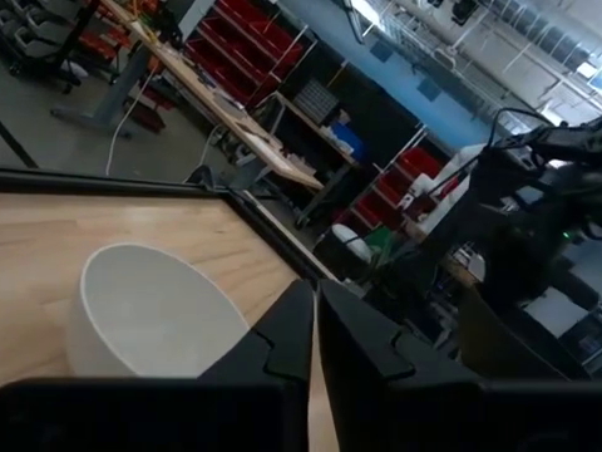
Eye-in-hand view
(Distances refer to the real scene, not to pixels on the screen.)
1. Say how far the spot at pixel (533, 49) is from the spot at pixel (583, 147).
That's roughly 3.95 m.
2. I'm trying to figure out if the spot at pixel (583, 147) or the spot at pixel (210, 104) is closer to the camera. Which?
The spot at pixel (583, 147), I think.
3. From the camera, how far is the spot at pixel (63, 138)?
Around 2.45 m.
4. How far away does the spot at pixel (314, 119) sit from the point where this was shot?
The camera is 4.49 m from the spot at pixel (314, 119).
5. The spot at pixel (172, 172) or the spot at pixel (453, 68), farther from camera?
The spot at pixel (453, 68), by depth.
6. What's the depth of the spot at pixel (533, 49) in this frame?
Approximately 3.73 m.
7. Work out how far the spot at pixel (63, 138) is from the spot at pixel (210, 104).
Around 1.03 m.
